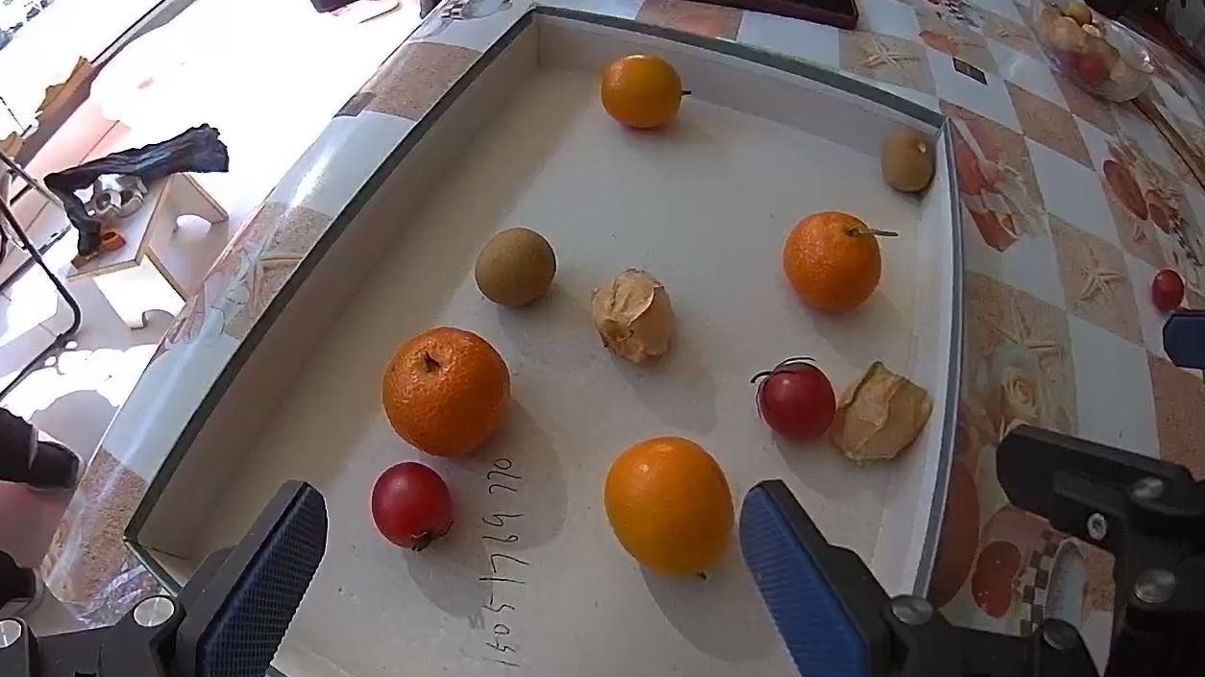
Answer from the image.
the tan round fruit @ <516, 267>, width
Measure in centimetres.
2.7 centimetres.
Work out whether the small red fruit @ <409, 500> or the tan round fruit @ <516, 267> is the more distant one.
The tan round fruit.
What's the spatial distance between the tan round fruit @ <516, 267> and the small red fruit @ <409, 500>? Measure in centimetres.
8.3 centimetres.
